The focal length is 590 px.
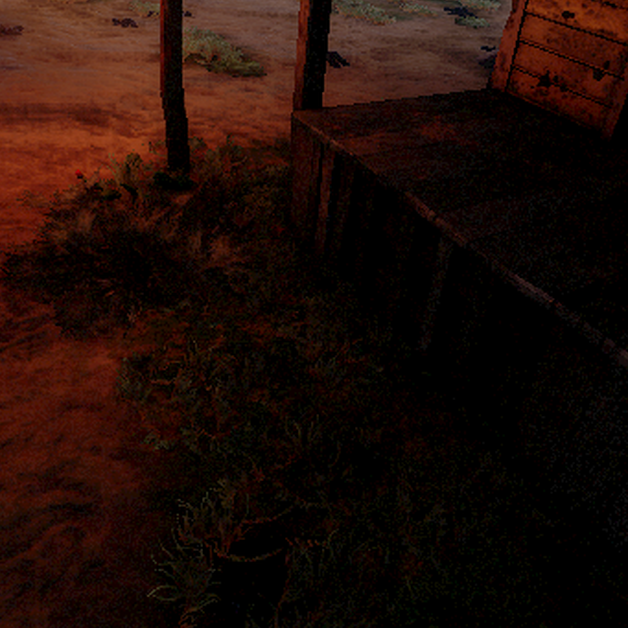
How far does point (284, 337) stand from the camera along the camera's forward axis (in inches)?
142

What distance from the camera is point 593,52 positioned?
381cm

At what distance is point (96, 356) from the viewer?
339 centimetres

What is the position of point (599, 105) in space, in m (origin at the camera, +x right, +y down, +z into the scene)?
(2.06, -1.50, 3.92)

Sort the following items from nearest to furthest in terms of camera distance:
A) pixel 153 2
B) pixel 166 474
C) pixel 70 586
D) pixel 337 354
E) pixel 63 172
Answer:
1. pixel 70 586
2. pixel 166 474
3. pixel 337 354
4. pixel 63 172
5. pixel 153 2

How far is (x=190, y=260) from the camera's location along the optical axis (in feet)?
11.9

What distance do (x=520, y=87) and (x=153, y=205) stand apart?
3.02 metres

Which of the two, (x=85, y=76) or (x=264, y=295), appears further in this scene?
(x=85, y=76)

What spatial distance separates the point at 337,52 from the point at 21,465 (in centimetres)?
768

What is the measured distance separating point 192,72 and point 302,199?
4.05 meters

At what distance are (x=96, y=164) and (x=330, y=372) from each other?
309 centimetres

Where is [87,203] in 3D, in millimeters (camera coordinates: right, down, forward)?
(-1446, -737, 3851)

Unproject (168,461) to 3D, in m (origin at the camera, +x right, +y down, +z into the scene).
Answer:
(-0.65, 0.65, 2.90)

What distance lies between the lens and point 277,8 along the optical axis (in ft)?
34.9

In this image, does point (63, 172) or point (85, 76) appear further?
point (85, 76)

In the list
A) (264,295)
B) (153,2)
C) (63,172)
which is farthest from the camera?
(153,2)

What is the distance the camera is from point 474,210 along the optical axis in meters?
2.93

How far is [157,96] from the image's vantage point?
648 cm

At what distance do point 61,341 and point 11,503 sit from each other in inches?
39.6

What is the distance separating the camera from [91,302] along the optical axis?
348 centimetres

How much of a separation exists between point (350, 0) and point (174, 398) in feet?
36.1

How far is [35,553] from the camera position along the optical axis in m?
2.56
